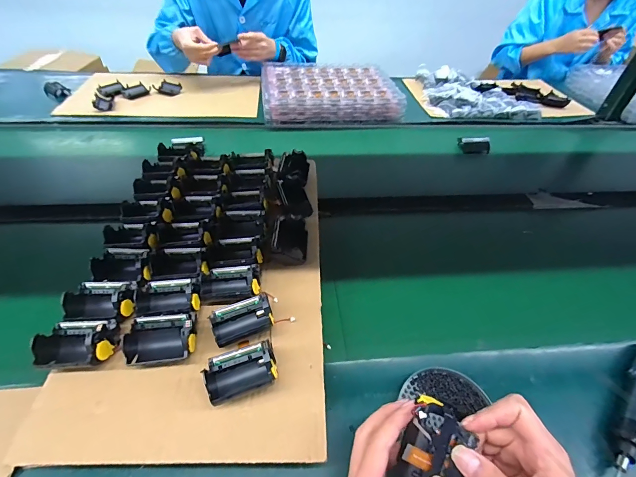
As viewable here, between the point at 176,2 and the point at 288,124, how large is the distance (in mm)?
572

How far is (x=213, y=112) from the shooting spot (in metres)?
0.991

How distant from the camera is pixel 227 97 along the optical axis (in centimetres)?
101.5

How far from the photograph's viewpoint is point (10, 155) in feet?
2.476

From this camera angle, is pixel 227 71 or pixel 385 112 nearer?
pixel 385 112

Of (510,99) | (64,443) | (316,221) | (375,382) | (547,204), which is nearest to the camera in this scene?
(64,443)

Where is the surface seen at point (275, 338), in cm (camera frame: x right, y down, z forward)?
(-5.1, 12.1, 41.1)

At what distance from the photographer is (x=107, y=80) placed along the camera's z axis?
0.936 m

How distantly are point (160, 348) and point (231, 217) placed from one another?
0.716 feet

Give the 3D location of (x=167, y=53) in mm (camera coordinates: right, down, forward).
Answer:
(-431, -531, 979)

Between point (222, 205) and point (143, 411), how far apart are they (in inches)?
11.59

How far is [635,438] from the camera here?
36.8 cm

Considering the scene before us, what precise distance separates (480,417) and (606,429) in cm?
24.3

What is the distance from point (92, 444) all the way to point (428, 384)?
36.1 centimetres

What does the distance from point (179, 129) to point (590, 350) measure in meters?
0.905

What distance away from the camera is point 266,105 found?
2.740 feet

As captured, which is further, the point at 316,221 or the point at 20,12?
the point at 20,12

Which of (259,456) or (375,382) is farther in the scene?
(375,382)

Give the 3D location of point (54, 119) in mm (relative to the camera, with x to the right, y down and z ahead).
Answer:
(-625, -283, 810)

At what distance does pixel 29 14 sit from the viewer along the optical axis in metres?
1.467

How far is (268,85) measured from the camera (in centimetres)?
91.8

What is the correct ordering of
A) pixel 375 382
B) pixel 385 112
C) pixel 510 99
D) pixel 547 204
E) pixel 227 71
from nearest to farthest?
pixel 375 382
pixel 547 204
pixel 385 112
pixel 510 99
pixel 227 71

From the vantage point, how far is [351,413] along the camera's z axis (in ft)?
1.323
